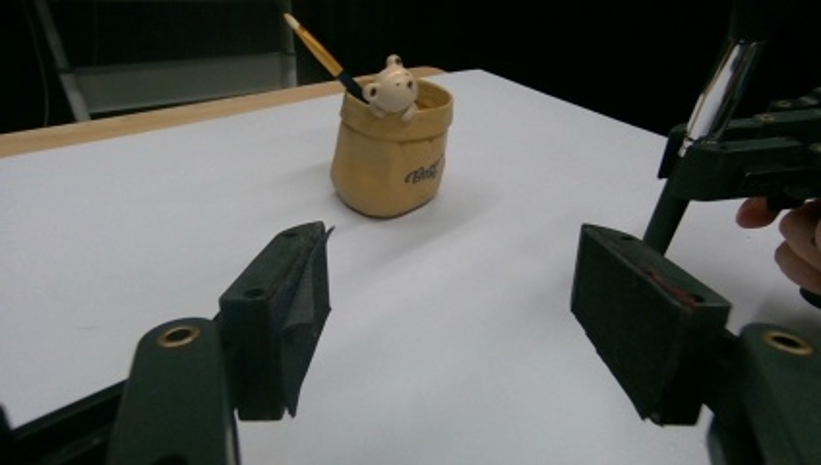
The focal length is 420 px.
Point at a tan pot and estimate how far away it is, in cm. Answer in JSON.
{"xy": [388, 157], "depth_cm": 27.0}
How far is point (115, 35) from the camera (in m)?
1.342
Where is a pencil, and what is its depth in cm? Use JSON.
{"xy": [324, 55], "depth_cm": 25.4}
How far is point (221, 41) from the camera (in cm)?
153.7
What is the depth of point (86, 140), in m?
0.356
